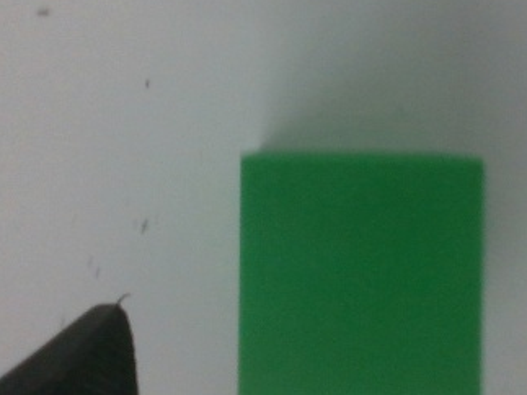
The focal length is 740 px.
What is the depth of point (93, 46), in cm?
19.5
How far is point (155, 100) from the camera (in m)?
0.196
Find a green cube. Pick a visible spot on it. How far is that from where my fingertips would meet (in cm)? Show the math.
Where the fingertips would meet: pixel (364, 349), depth ≈ 11.9 cm
Green cube: pixel (359, 291), depth ≈ 15.0 cm
Forward = object depth - fingertip depth = 15.0 - 11.9 = 3.1 cm
Right of the fingertips ≈ 0.0 cm
Down from the fingertips ≈ -0.4 cm
Straight-line distance = sqrt(forward^2 + right^2 + down^2) = sqrt(3.1^2 + 0.0^2 + (-0.4)^2) = 3.1 cm
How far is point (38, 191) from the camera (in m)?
0.196
